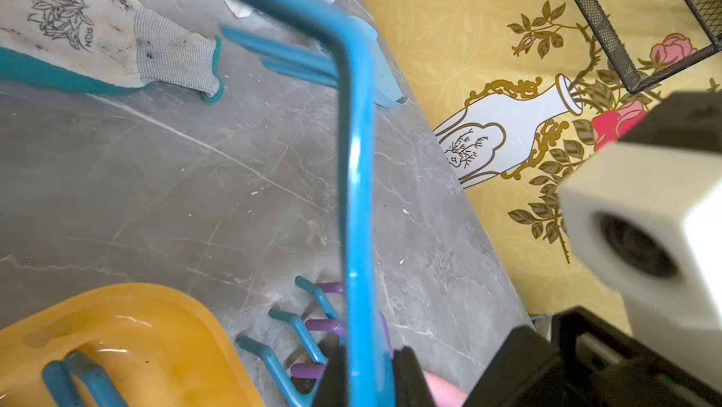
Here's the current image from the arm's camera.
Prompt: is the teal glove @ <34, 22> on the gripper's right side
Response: no

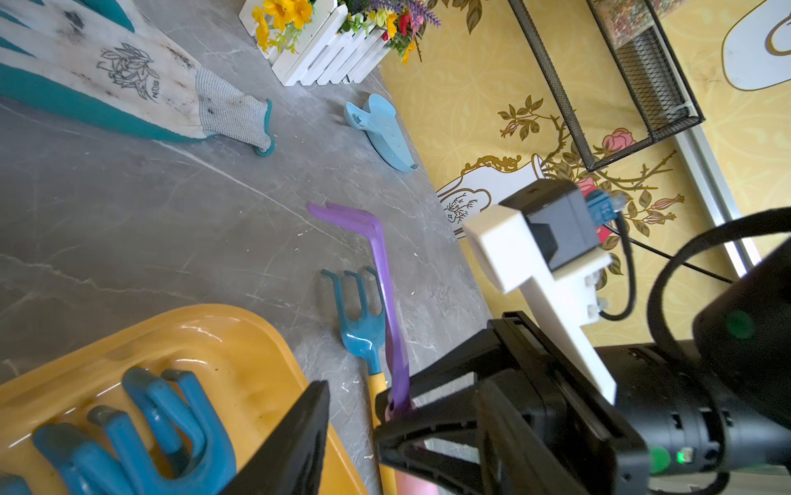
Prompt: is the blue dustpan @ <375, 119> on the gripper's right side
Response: no

